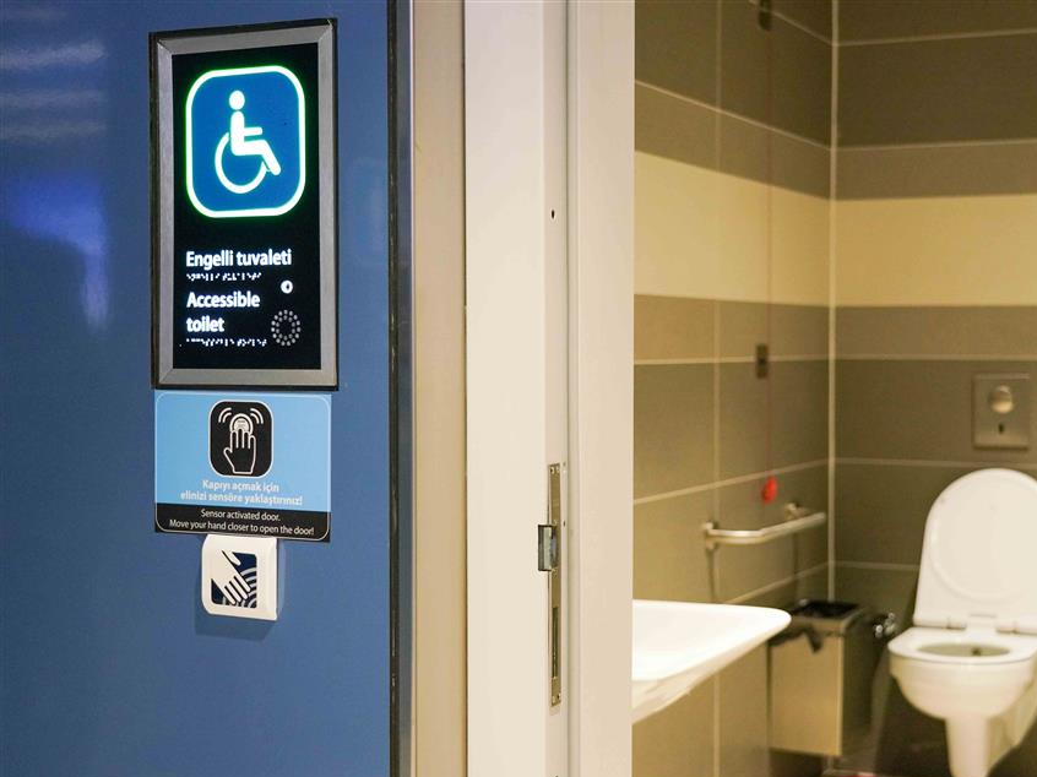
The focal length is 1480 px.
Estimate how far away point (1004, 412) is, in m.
4.33
